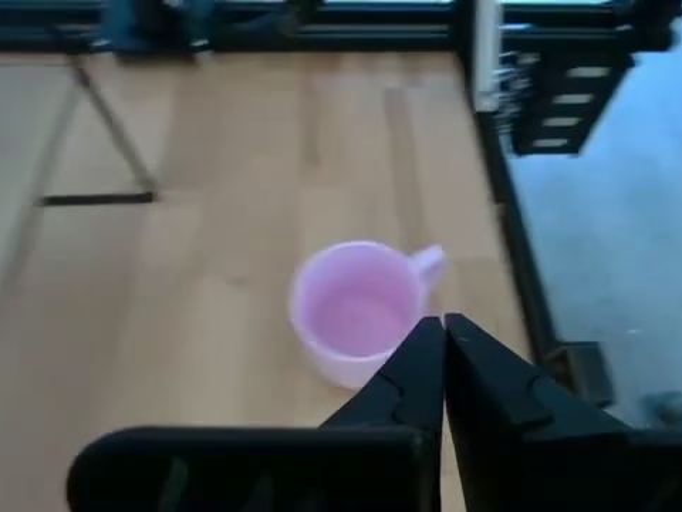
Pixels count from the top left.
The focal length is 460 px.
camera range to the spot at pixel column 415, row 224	0.454m.
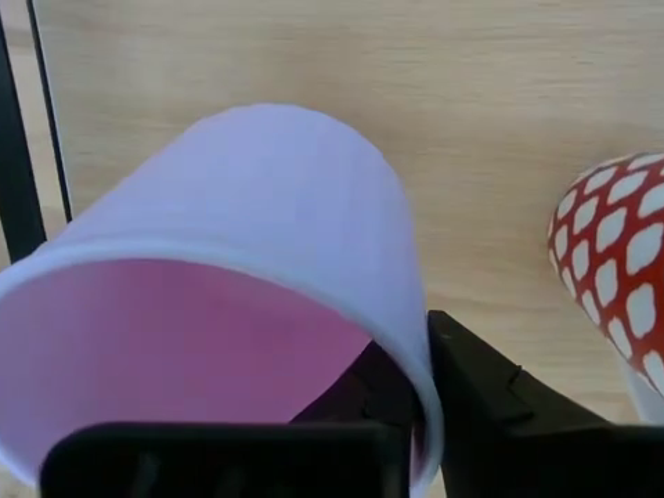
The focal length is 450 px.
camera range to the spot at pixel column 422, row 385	0.071m.
